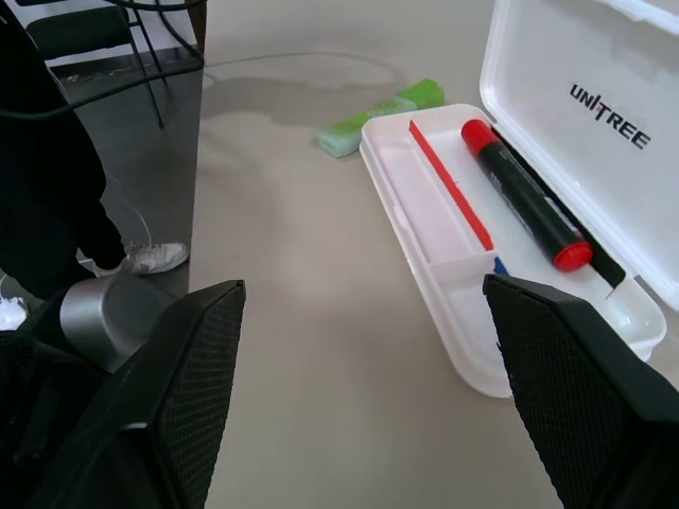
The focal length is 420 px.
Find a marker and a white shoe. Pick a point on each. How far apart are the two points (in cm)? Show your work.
Marker: at (559, 239), depth ≈ 20.1 cm
White shoe: at (144, 259), depth ≈ 114.2 cm
Difference across the image ≈ 62.7 cm
Depth difference = 114.2 - 20.1 = 94.1 cm
Total distance = sqrt(difference across the image^2 + depth difference^2) = sqrt(62.7^2 + 94.1^2) = 113.1 cm
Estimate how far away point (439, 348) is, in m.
0.187
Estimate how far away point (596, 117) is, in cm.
19.6
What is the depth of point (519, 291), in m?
0.087
